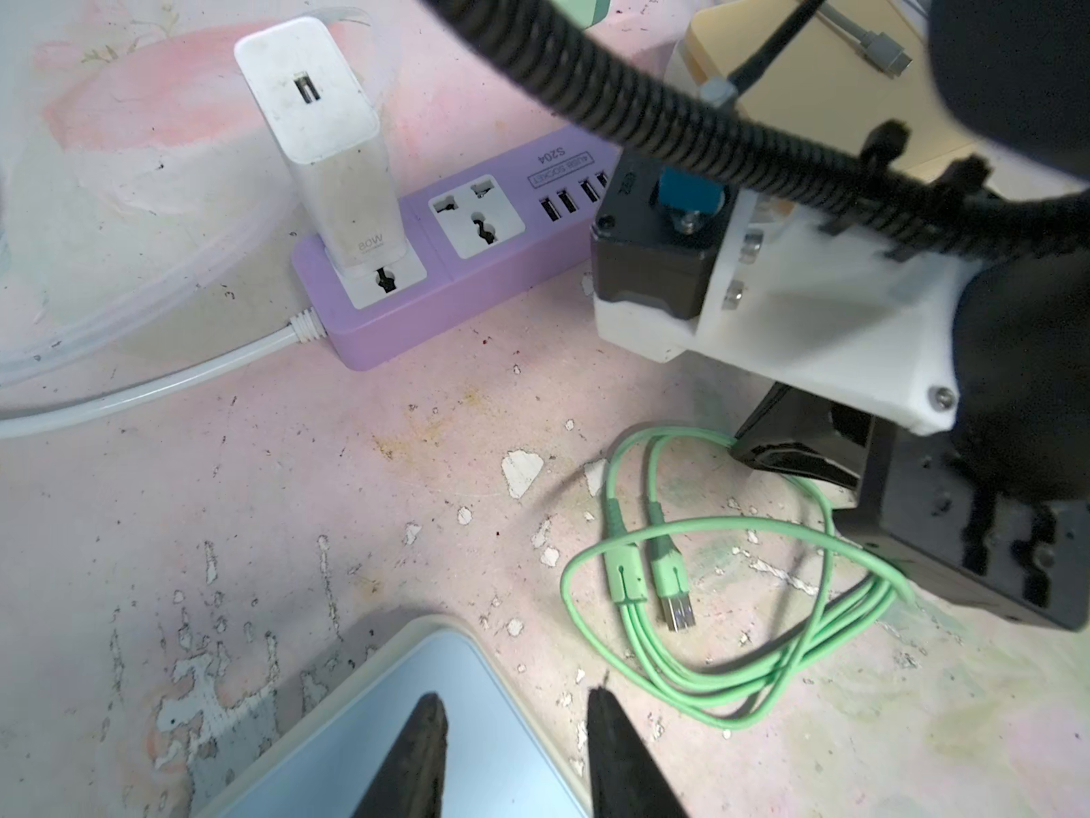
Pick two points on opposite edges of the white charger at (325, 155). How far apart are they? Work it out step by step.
True size ~ 3.2 cm
Opposite edges: (291, 172), (382, 129)
Size in the image = sqrt((382 - 291)**2 + (172 - 129)**2) = 101 px
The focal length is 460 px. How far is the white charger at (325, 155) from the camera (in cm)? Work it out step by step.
Distance = focal length * true size / size in the image = 460 * 3.2 / 101 = 14.6 cm
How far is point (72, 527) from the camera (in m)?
0.184
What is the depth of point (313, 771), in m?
0.150
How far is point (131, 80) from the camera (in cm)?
24.7
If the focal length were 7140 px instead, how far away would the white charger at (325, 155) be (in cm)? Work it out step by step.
Distance = focal length * true size / size in the image = 7140 * 3.2 / 101 = 226.2 cm
